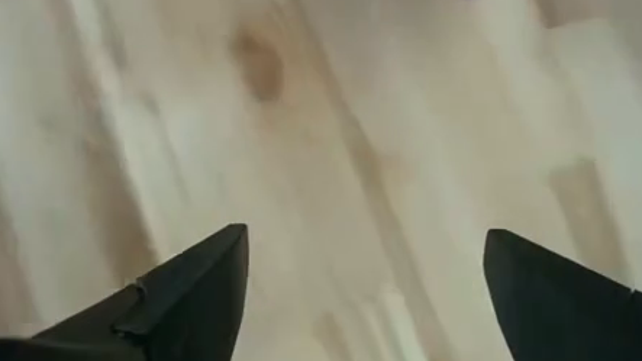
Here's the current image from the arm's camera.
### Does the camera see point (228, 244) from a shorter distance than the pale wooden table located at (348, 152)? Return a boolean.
True

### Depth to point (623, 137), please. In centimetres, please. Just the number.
24.5

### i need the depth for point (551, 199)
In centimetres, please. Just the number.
22.7

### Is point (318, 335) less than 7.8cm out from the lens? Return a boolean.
False

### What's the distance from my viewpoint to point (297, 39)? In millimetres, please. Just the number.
212

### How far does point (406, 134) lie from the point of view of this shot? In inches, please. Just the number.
8.5

